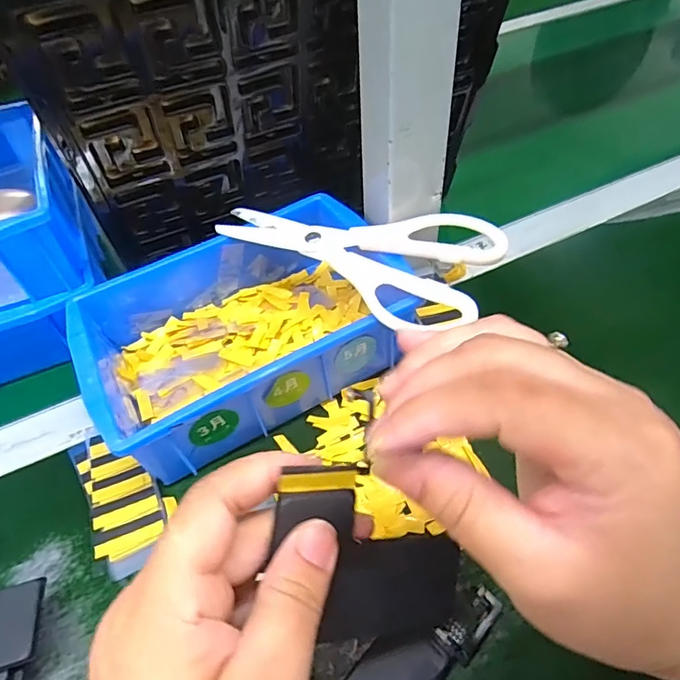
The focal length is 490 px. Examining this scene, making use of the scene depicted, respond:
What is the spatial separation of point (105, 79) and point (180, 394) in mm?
183

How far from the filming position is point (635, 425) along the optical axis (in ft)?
0.412

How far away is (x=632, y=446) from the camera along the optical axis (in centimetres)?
12.3

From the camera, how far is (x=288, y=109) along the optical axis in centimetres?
32.2

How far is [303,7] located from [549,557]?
290 millimetres

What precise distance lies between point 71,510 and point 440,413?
0.848ft

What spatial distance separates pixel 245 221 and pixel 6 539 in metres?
0.243

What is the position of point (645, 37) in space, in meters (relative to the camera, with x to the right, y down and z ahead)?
(0.819, -0.811, 1.325)

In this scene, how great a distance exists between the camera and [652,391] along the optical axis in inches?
12.76

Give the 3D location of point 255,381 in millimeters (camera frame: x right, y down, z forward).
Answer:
(-46, 23, 272)

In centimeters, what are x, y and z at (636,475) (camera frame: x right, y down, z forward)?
(7.3, 3.3, 12.2)

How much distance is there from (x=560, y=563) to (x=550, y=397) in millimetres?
44

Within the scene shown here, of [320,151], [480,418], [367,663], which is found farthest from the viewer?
[320,151]

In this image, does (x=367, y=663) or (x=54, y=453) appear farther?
(x=54, y=453)

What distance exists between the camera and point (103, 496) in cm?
29.0

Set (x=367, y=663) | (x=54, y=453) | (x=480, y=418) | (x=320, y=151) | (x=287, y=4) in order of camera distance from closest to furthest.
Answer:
1. (x=480, y=418)
2. (x=367, y=663)
3. (x=287, y=4)
4. (x=54, y=453)
5. (x=320, y=151)

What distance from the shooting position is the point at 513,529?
0.135 metres

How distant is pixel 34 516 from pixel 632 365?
0.405 m

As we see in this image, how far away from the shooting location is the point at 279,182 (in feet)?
1.215

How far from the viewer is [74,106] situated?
0.857 ft

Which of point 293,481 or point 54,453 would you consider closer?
point 293,481

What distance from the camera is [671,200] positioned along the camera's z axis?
1.473 feet

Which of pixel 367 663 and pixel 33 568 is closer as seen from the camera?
pixel 367 663
